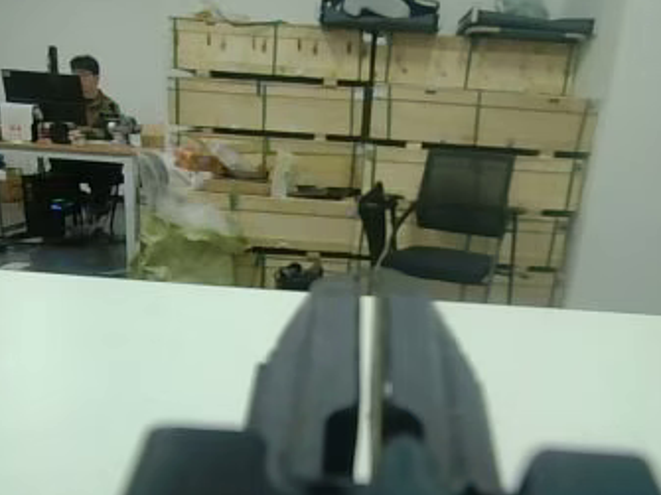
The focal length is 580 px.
[INFO] camera-to-pixel (448, 255) distance: 2.11 meters.
[INFO] pixel (42, 22) observed depth: 4.07 meters.
[INFO] measured depth of pixel (545, 64): 2.40 meters.
[INFO] est. distance pixel (255, 154) to pixel (154, 225): 0.53 meters.
[INFO] viewer distance to pixel (273, 148): 2.51 meters.
[INFO] camera depth of pixel (535, 275): 2.32 meters.
